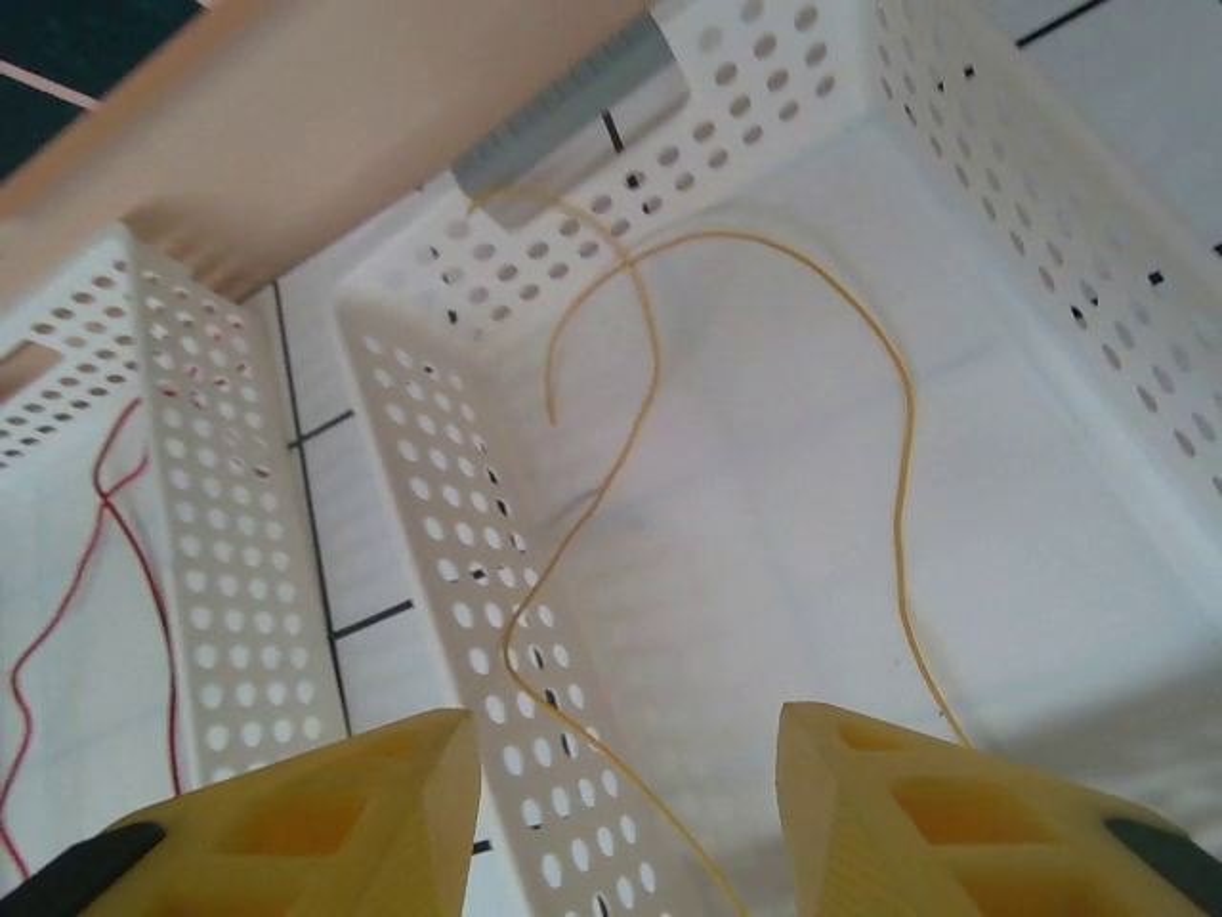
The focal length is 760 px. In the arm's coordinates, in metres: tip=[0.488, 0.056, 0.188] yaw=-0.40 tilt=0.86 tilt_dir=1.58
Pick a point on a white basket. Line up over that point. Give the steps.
White basket: pixel (881, 134)
Going straight down, the gripper lands at: (848, 716)
Gap right in the image ~ 0.034 m
Gap up in the image ~ 0.196 m
Image right, in the arm's axes = (cos(yaw), sin(yaw)) = (cos(-0.40), sin(-0.40)) = (0.921, -0.389)
Image up, in the arm's axes = (-sin(yaw), cos(yaw)) = (0.389, 0.921)
Move = gap right * image right + gap up * image up = 0.034 * (0.921, -0.389) + 0.196 * (0.389, 0.921) = (0.108, 0.167) m
Goal = tip + move = (0.488, 0.056) + (0.108, 0.167) = (0.596, 0.223) m
Length of the move = sqrt(0.108**2 + 0.167**2) = 0.199 m
Lined up already (within 0.02 m)? 0.199 >= 0.02, so no
